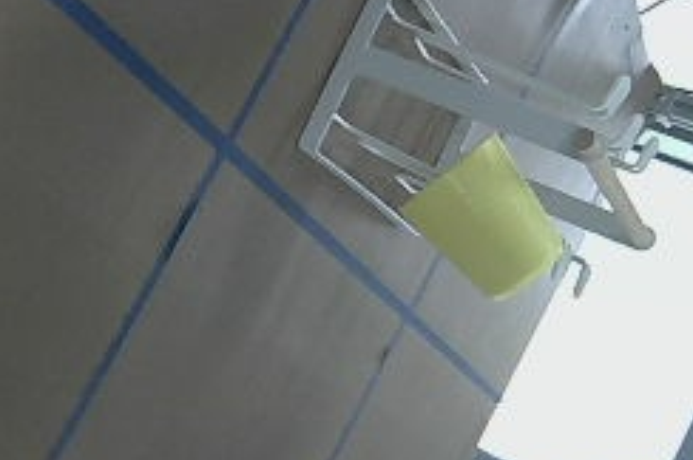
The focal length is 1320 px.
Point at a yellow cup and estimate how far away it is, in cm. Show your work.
Position in the image: (481, 214)
Endpoints: (446, 170), (529, 281)
Size in pixels = √((529 - 446)² + (281 - 170)²) = 139 px
Actual size ≈ 8.2 cm
Depth = focal length · actual size / size in pixels = 1320 · 8.2 / 139 = 77.9 cm
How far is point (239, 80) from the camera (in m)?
0.738
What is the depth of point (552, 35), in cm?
114.8
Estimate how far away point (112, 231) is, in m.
0.688
